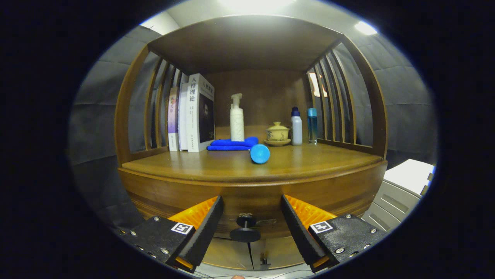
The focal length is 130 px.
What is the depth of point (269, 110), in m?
0.481
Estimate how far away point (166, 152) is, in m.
0.319
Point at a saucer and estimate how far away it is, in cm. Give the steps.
Position in the image: (273, 142)
Endpoints: (265, 143), (289, 142)
Span in pixels = sqrt((289 - 265)^2 + (143 - 142)^2) = 24 px
Physical span: about 7.4 cm
Distance from the camera = focal length * physical span / span in pixels = 130 * 7.4 / 24 = 40.1 cm
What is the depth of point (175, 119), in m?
0.334
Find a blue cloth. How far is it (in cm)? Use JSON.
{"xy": [221, 144], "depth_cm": 35.1}
